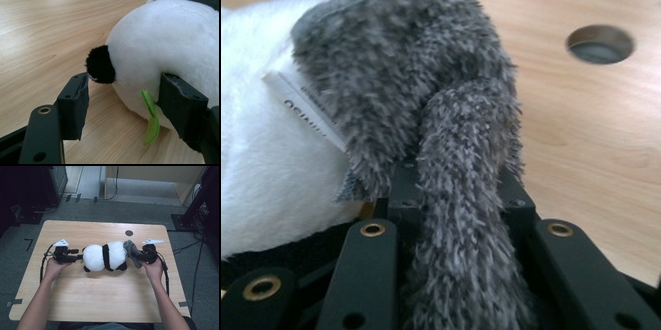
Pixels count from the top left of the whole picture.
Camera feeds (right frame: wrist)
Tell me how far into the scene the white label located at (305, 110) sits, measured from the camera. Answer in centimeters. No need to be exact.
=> 9 centimeters
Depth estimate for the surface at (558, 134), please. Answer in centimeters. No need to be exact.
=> 21 centimeters
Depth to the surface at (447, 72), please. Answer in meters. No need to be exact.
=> 0.10 meters
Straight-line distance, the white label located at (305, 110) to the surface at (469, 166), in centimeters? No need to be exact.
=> 5 centimeters
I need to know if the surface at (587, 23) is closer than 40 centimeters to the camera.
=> yes
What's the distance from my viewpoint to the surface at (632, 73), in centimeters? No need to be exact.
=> 23 centimeters
